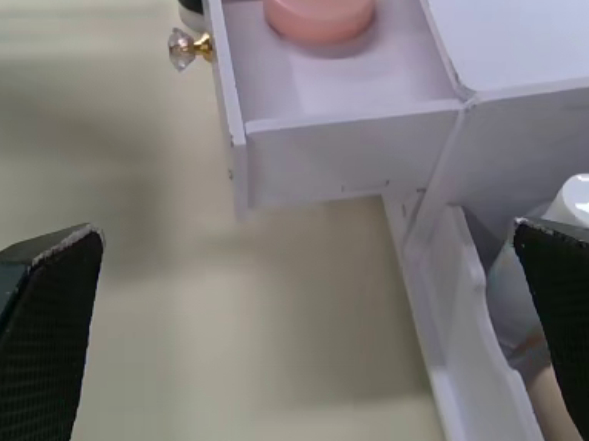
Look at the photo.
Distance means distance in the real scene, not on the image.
The straight-line distance between the point at 565,39 and the point at 271,417 is 18.8 centimetres.
From the lens, the point at 93,232 is about 10.0 centimetres away.
The point at 460,217 and the point at 362,11 sit about 10.2 centimetres from each other.
Checking the point at 271,417 against the point at 565,39, the one with less depth is the point at 565,39.
From the viewpoint of this photo, the point at 362,11 is 26.8 centimetres away.
